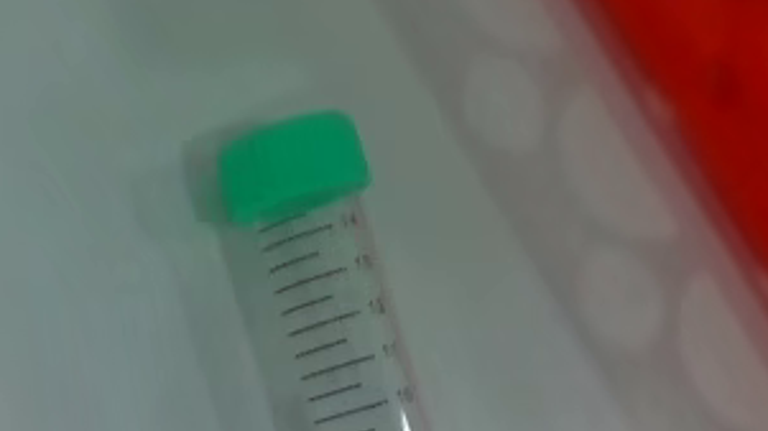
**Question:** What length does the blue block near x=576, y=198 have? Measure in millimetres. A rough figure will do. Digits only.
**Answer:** blue block not found

**Question:** What's the minimum gripper opening that fits around the round green cap near x=294, y=169? Measure in millimetres. A rough figure will do. Digits only.
**Answer:** 12

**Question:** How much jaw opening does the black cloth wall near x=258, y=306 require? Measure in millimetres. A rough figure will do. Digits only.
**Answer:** black cloth wall not found

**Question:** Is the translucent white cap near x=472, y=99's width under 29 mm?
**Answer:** not in this picture

